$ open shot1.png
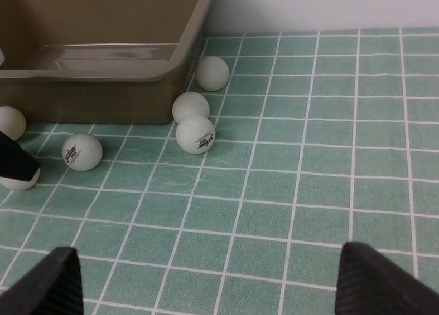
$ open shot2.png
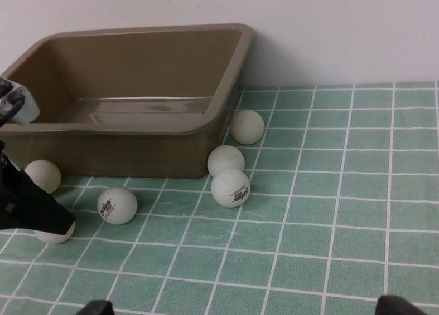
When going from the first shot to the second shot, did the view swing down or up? up
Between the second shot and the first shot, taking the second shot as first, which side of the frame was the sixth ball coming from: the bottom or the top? the bottom
